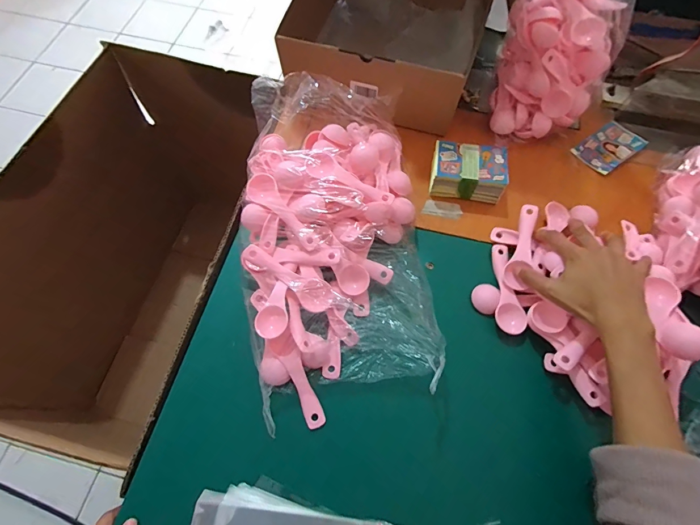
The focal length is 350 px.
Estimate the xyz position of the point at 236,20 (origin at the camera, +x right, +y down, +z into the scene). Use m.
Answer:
(-0.586, -1.247, 1.812)

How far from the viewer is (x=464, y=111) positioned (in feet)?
1.840

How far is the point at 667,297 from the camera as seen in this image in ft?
1.232

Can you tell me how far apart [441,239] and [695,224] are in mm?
276

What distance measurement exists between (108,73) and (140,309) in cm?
54.1

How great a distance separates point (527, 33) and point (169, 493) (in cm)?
65.2

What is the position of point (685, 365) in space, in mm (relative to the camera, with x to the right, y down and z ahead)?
(364, 112, 381)

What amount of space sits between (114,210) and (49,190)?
0.559 ft

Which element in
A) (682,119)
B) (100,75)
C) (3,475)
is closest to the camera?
(682,119)

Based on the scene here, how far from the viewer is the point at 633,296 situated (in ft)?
1.111

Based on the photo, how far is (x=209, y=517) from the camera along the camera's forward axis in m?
0.318

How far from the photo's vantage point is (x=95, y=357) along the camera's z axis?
0.815 m

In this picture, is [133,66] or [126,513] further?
[133,66]

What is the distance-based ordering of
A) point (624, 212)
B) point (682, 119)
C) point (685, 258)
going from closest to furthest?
point (685, 258) → point (624, 212) → point (682, 119)

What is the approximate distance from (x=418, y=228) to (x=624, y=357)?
25.3 cm

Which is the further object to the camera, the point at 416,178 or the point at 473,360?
the point at 416,178

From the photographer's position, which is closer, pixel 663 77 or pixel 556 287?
pixel 556 287

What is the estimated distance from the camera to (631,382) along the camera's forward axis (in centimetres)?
30.3

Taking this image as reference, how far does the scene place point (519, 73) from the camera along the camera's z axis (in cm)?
47.6

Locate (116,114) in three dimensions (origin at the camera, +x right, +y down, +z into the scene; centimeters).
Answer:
(-46.8, -29.5, 70.3)

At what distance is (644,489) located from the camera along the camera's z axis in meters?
0.266

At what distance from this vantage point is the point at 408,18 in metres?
0.604

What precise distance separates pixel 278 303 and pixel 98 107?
0.563 metres
